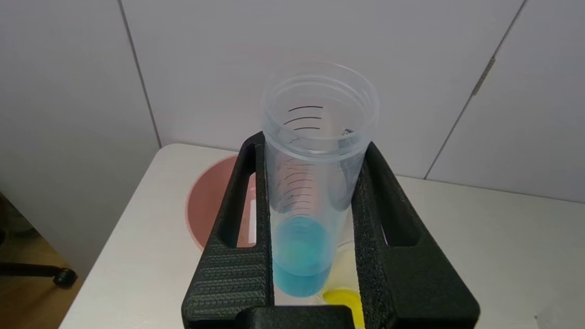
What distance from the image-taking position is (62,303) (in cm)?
104.7

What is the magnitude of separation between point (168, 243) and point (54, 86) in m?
0.28

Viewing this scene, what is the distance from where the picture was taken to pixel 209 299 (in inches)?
2.67

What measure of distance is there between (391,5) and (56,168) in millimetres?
621

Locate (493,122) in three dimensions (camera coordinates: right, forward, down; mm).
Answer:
(240, 408, -50)

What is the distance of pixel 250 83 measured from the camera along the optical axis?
409 millimetres

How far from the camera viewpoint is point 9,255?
3.729ft

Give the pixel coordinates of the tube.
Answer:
[344, 300]

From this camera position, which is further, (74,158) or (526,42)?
(74,158)

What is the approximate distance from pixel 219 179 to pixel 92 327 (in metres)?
0.20

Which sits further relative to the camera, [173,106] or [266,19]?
[173,106]

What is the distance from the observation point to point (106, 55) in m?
0.40

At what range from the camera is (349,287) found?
37.9 centimetres

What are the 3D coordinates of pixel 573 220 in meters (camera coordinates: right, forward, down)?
(0.379, 0.467, 0.075)

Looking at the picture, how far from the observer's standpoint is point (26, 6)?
364 mm

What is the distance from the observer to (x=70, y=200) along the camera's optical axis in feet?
2.24

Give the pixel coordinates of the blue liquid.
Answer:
(299,255)

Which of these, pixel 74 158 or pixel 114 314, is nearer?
pixel 114 314

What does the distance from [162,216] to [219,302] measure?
0.39 m
